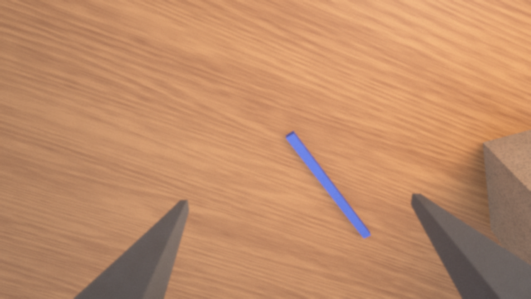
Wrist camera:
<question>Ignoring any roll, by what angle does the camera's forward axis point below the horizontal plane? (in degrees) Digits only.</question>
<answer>60</answer>
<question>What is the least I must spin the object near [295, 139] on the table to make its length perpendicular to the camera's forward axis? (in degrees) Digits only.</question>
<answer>54</answer>
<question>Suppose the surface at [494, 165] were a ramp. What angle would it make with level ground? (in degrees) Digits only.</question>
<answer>90</answer>
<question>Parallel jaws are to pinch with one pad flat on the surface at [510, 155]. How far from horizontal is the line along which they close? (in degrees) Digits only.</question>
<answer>0</answer>
